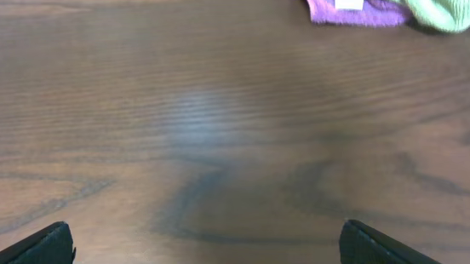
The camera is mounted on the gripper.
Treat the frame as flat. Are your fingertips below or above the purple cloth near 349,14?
below
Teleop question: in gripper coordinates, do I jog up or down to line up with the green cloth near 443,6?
up
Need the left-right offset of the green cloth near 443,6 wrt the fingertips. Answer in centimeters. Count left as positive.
-18.7
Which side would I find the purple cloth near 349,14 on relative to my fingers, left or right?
right
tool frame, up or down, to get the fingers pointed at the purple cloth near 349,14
up
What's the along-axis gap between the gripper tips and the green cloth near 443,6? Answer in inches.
6.6
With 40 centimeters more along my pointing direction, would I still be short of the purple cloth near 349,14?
no
